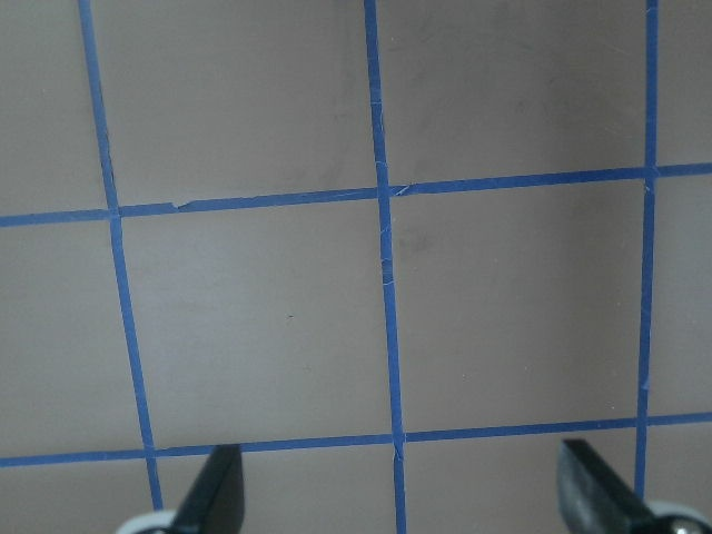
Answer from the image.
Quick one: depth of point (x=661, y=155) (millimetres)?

457mm

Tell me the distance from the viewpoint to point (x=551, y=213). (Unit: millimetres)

468mm

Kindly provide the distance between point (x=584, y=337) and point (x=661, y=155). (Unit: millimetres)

178mm

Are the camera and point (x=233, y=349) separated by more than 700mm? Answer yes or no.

No

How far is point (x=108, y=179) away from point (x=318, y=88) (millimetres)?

206mm

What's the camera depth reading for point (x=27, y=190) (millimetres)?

468mm

